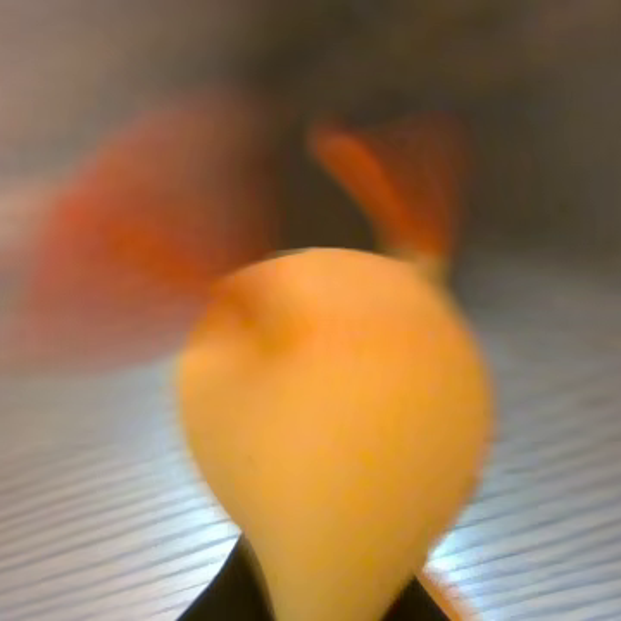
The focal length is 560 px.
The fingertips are 5.6 cm off the table.
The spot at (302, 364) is 1.8 cm above the table.
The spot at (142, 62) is 0.0 cm above the table.
